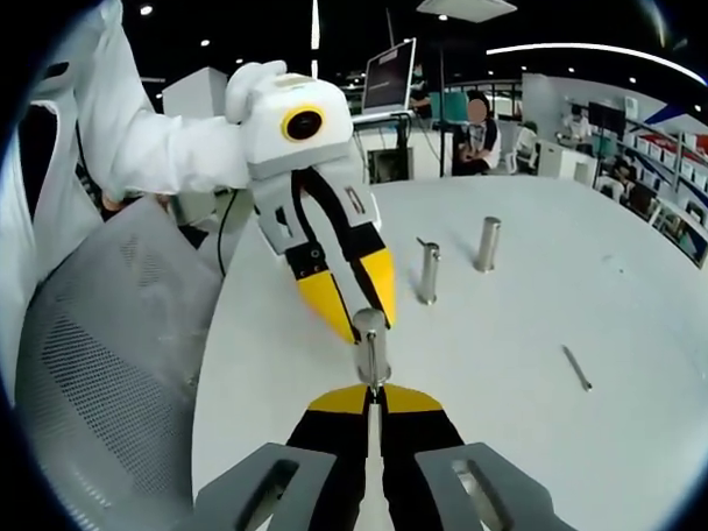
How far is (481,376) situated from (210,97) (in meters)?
4.705

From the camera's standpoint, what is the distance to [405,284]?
0.870 ft

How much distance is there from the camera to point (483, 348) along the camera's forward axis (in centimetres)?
18.2

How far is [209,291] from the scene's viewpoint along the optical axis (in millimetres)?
289

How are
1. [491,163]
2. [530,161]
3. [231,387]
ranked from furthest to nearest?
[530,161]
[491,163]
[231,387]

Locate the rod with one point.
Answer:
(576, 367)

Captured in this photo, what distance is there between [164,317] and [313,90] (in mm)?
269

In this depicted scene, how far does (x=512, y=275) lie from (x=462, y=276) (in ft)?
0.221

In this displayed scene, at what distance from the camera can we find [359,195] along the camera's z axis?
0.561ft

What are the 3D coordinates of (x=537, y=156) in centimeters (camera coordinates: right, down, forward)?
(247.7, -153.5, 245.0)

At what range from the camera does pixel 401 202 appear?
470mm

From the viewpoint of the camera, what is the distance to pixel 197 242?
2.699 ft

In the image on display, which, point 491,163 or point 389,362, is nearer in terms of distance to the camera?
point 389,362

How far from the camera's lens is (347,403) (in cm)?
9.0

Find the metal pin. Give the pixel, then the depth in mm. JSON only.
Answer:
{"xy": [370, 339], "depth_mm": 140}

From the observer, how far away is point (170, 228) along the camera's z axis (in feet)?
0.844

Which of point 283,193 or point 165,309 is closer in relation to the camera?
point 283,193

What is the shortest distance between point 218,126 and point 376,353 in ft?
0.858

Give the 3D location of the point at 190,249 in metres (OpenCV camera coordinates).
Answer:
(-0.222, -0.024, 0.283)
